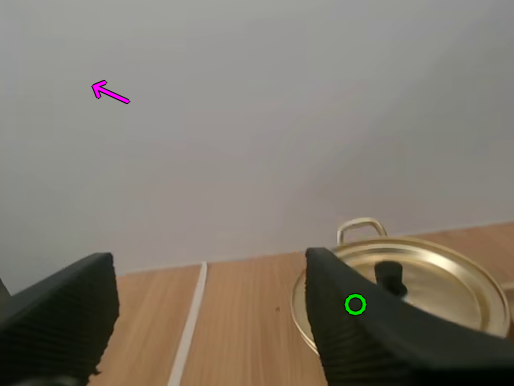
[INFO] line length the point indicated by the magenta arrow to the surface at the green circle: 17.8 in.
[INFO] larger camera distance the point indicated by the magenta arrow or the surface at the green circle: The point indicated by the magenta arrow.
